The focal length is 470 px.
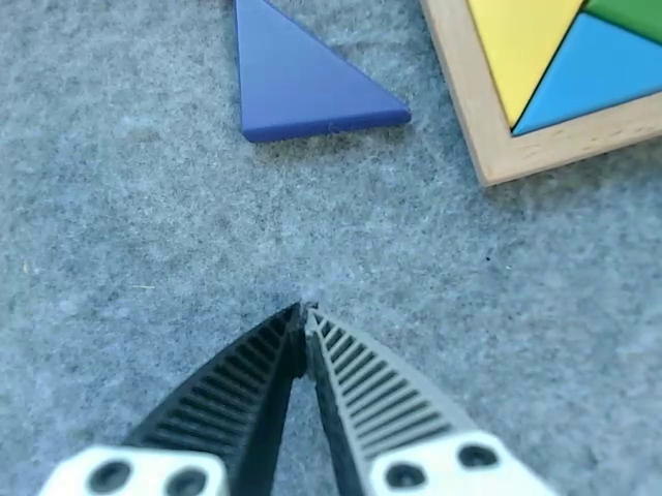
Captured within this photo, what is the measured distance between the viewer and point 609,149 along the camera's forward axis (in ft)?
0.38

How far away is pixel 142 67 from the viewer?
14.9 cm

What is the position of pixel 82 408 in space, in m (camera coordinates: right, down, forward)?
(-0.078, 0.051, 0.146)

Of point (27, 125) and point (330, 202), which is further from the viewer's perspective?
point (27, 125)

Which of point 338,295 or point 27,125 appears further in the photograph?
point 27,125

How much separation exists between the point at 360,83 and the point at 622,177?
0.238ft

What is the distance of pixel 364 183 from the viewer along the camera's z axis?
13.3 cm

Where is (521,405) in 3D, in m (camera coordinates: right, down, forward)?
(0.050, 0.042, 0.123)

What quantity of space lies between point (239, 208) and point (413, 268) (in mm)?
54

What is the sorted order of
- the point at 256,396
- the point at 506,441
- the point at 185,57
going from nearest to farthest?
the point at 256,396
the point at 506,441
the point at 185,57

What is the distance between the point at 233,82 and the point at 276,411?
0.10 metres

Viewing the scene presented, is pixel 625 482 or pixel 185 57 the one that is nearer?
pixel 625 482

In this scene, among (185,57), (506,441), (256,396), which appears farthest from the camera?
(185,57)

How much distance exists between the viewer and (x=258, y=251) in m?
0.14

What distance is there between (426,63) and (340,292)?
0.227ft

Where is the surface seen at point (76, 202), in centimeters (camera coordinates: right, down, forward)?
(-8.2, -1.4, 15.0)

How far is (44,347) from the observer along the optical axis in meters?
0.15

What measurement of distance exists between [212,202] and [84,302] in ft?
0.17

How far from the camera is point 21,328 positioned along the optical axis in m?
0.15

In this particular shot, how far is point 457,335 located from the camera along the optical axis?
126 millimetres

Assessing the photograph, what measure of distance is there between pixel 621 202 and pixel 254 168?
10.0cm

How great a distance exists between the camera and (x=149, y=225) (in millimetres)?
145

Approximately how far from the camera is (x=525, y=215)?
125 mm
